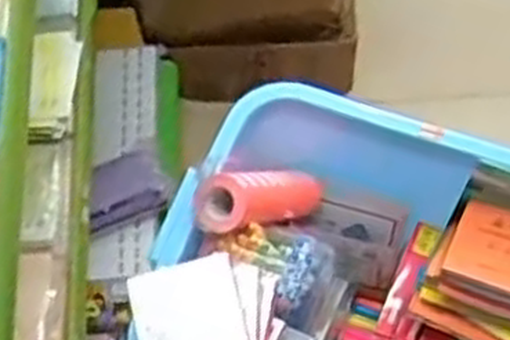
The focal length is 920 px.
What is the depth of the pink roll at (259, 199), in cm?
93.3
